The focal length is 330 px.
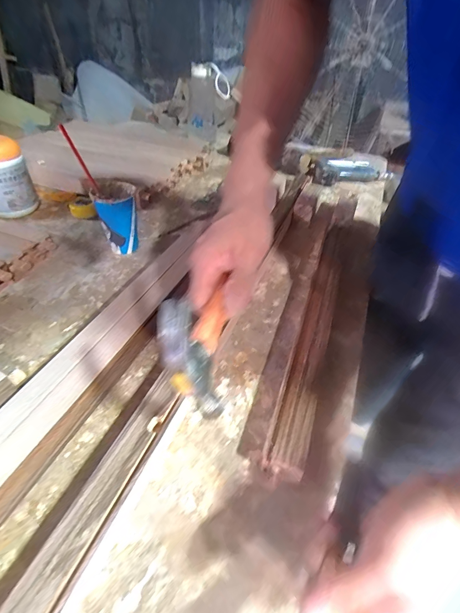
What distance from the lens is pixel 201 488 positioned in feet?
1.173

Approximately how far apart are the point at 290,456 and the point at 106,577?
203 mm

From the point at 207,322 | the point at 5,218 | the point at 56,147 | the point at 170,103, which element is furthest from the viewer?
the point at 170,103

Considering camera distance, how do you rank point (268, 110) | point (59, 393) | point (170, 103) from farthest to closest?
point (170, 103) → point (59, 393) → point (268, 110)

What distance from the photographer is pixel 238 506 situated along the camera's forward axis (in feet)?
1.132

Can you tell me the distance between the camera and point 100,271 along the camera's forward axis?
0.635 m

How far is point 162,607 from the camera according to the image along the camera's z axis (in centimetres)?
28.7

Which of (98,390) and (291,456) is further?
(98,390)

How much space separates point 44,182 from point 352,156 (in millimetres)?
945

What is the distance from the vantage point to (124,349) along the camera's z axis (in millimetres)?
449

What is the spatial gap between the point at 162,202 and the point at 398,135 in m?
1.063

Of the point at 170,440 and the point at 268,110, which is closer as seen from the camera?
the point at 268,110

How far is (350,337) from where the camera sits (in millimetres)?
506

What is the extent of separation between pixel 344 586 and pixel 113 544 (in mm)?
223

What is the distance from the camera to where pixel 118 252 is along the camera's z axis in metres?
0.668

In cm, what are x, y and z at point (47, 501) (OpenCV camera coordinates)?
(-19.2, 20.4, 34.7)

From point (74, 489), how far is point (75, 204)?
0.619 metres

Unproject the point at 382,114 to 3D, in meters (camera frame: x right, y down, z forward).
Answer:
(0.825, -1.041, 1.796)

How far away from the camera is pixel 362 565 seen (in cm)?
20.7

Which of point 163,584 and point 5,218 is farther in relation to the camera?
point 5,218

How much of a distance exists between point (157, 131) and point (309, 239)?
0.933 m

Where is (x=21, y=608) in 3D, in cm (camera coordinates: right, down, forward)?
(-16.4, 23.7, 26.0)

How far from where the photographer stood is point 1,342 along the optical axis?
503mm
